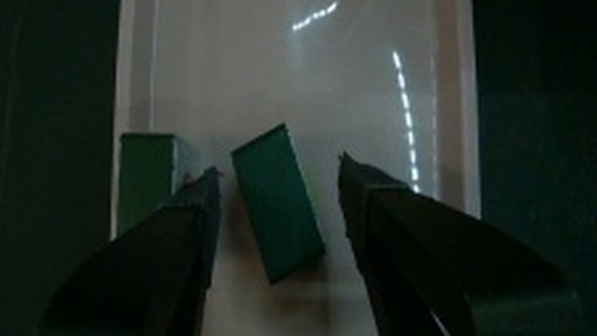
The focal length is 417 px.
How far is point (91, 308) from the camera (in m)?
0.074
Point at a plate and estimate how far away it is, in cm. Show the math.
Position in the image: (265, 35)
Endpoints: (114, 127), (474, 127)
Span in pixels = 474 − 114 = 360 px
Real span ≈ 14.8 cm
Depth = focal length × real span ÷ span in pixels = 417 × 14.8 ÷ 360 = 17.1 cm
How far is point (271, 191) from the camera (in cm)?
15.3
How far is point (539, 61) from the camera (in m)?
0.177
